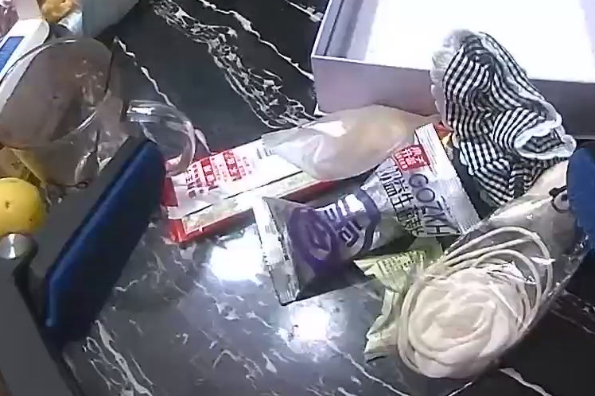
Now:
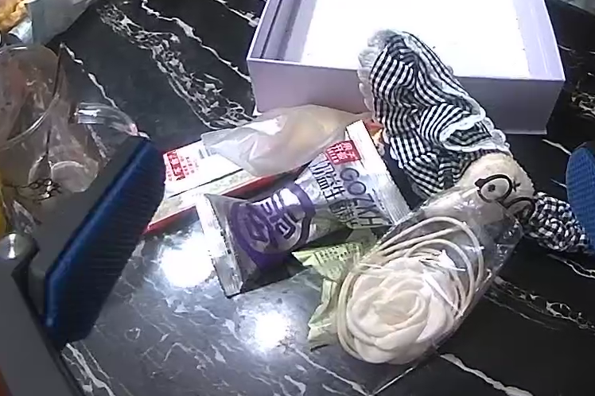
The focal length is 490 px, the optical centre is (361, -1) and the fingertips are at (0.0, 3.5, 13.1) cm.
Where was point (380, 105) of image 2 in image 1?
[452, 108]
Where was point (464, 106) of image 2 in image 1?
[539, 111]
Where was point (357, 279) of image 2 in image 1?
[421, 291]
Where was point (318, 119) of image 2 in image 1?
[386, 121]
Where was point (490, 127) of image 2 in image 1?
[562, 133]
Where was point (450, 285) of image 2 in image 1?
[516, 297]
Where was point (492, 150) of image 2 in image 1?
[566, 158]
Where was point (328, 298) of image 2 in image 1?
[389, 309]
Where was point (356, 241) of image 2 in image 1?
[420, 249]
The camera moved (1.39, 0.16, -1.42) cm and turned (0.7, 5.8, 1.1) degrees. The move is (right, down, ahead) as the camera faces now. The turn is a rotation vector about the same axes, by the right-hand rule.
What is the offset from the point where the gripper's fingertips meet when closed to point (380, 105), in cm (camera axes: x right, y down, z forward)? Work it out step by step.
Match in image 1: (452, 108)
Lens distortion: too large to triangulate
Depth ≈ 28.6 cm
Right of the camera = (x − centre x) × depth / focal length = (380 − 361) × 28.6 / 490 = 1.1 cm
Down from the camera = (y − centre y) × depth / focal length = (105 − (-1)) × 28.6 / 490 = 6.2 cm
From the fingertips = (right, down, depth) − fingertips = (1.1, 6.2, 28.6) − (0.0, 3.5, 13.1) = (1.1, 2.7, 15.5) cm
Between the fingers? no
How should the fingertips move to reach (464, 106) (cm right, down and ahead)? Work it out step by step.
Match in image 1: (539, 111)
Lens distortion: too large to triangulate
Depth ≈ 27.4 cm
Right of the camera ≈ 5.9 cm
Down from the camera ≈ 6.1 cm
From the fingertips = (right, down, depth) − fingertips = (5.9, 6.1, 27.4) − (0.0, 3.5, 13.1) = (5.9, 2.6, 14.3) cm
Between the fingers? no
